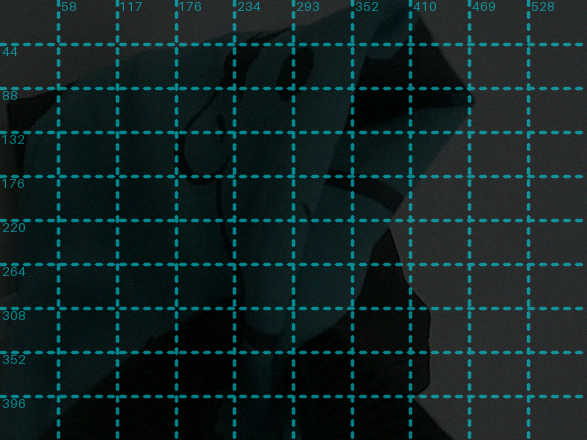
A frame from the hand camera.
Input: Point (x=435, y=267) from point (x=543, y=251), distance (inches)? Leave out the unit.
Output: 2.3
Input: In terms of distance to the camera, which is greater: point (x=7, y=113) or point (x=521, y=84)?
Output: point (x=521, y=84)
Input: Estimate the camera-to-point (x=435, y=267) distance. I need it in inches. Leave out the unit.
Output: 10.5
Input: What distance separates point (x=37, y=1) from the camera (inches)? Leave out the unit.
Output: 9.5
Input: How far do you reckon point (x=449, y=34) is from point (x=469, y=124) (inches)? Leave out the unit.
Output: 1.8
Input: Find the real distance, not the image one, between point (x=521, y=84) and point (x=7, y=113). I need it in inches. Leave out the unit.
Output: 9.5
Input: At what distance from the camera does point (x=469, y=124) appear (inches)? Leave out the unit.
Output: 10.9
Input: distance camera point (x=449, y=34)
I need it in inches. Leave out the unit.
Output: 11.0
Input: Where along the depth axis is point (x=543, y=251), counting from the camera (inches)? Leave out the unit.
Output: 11.0
